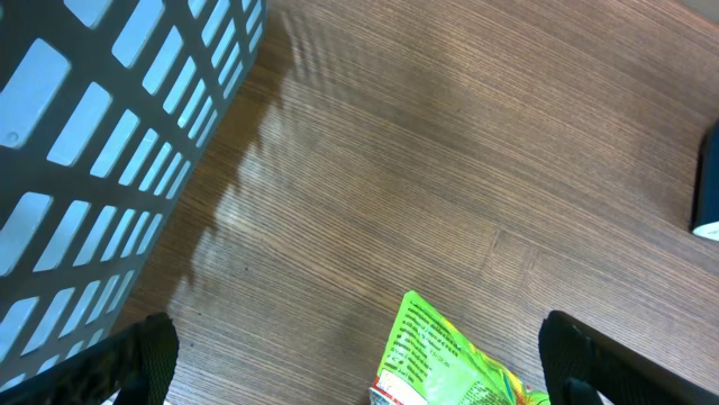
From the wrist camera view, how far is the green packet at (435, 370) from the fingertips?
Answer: 18.2 cm
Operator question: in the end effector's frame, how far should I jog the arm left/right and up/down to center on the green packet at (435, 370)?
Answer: right 5.2 cm, then down 14.1 cm
